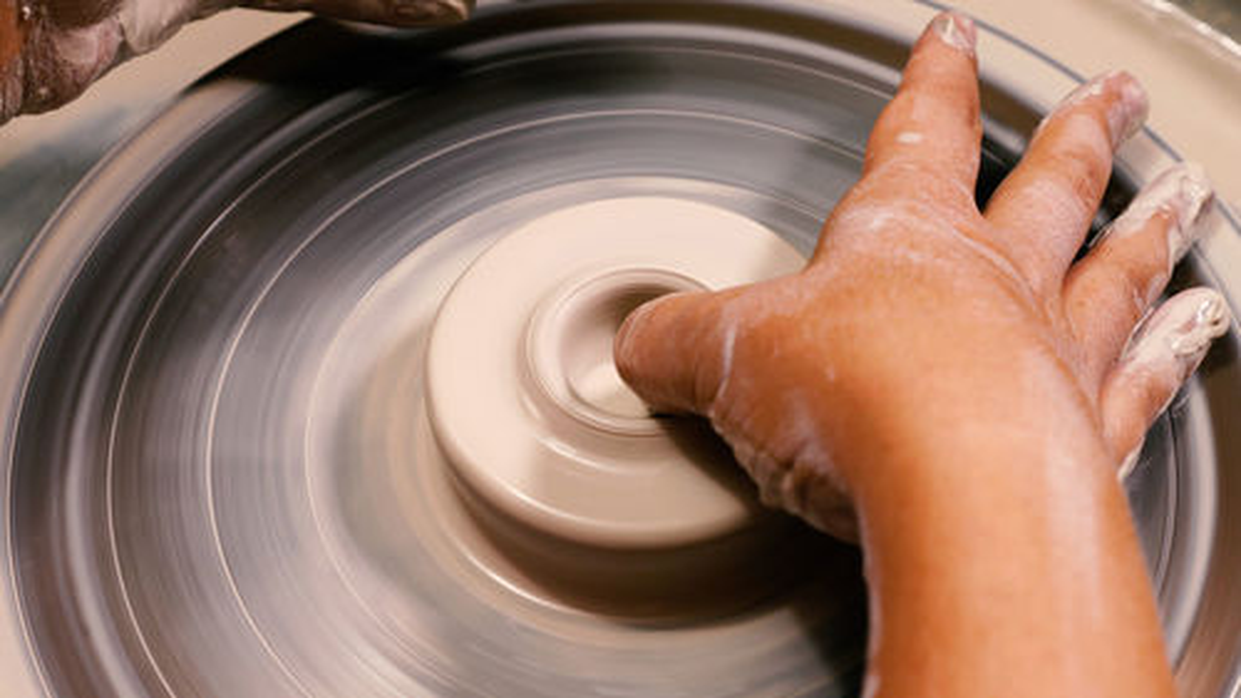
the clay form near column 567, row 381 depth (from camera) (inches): 14.6
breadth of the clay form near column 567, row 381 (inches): 3.5
